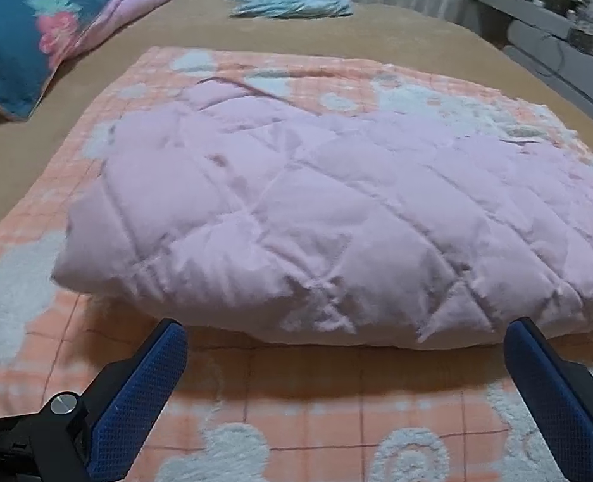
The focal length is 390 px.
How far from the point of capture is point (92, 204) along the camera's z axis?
8.46 inches

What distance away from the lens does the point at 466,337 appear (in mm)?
253

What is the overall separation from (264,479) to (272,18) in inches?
47.55

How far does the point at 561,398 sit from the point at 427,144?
1.006ft

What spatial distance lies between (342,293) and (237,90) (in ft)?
0.881

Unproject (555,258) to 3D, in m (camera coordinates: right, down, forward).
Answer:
(0.204, 0.017, 0.261)

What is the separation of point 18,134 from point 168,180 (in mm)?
445

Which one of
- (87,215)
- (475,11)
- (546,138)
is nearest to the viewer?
(87,215)

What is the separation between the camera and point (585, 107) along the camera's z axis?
1.434m

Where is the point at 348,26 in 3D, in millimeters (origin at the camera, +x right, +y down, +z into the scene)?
(154, -690, 1118)

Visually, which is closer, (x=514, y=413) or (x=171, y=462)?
(x=171, y=462)

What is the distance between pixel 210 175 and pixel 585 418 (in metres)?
0.252

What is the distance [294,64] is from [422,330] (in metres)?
0.652

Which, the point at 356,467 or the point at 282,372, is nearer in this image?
the point at 356,467

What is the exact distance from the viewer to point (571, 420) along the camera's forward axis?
0.064 m

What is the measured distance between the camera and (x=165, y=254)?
215mm

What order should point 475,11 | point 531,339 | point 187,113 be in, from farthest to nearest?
point 475,11
point 187,113
point 531,339

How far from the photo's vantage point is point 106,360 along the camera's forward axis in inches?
9.88

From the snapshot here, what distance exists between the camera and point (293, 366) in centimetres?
27.7

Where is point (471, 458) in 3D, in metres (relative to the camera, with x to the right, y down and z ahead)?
(0.127, 0.169, 0.241)

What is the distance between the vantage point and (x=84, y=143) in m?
0.472

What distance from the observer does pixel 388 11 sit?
149.8 cm

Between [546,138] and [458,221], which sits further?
[546,138]
